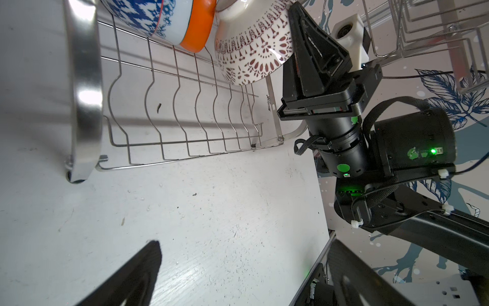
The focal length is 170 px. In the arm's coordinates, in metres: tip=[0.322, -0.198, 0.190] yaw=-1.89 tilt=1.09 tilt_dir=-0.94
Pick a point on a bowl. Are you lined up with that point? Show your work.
Bowl: pixel (253, 39)
Spot straight below the gripper: (131, 231)
Offset right in the image ≈ 0.020 m
Offset up in the image ≈ 0.163 m
Image right, in the arm's axes = (cos(yaw), sin(yaw)) = (cos(-1.89), sin(-1.89)) = (-0.314, -0.949)
Image up, in the arm's axes = (-sin(yaw), cos(yaw)) = (0.949, -0.314)
Move = offset right × image right + offset up × image up = 0.020 × (-0.314, -0.949) + 0.163 × (0.949, -0.314) = (0.148, -0.070) m
New position = tip + move = (0.322, -0.198) + (0.148, -0.070) = (0.470, -0.268) m
Distance to move = √(0.148² + (-0.070)²) = 0.164 m
Lined up (within 0.02 m)? 0.164 ≥ 0.02, so no
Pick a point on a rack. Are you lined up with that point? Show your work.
Rack: pixel (206, 117)
Spot straight below the gripper: (131, 231)
Offset right in the image ≈ 0.086 m
Offset up in the image ≈ 0.175 m
Image right, in the arm's axes = (cos(yaw), sin(yaw)) = (cos(-1.89), sin(-1.89)) = (-0.314, -0.949)
Image up, in the arm's axes = (-sin(yaw), cos(yaw)) = (0.949, -0.314)
Move = offset right × image right + offset up × image up = 0.086 × (-0.314, -0.949) + 0.175 × (0.949, -0.314) = (0.139, -0.137) m
New position = tip + move = (0.322, -0.198) + (0.139, -0.137) = (0.461, -0.335) m
Distance to move = √(0.139² + (-0.137)²) = 0.195 m
Lined up (within 0.02 m)? 0.195 ≥ 0.02, so no
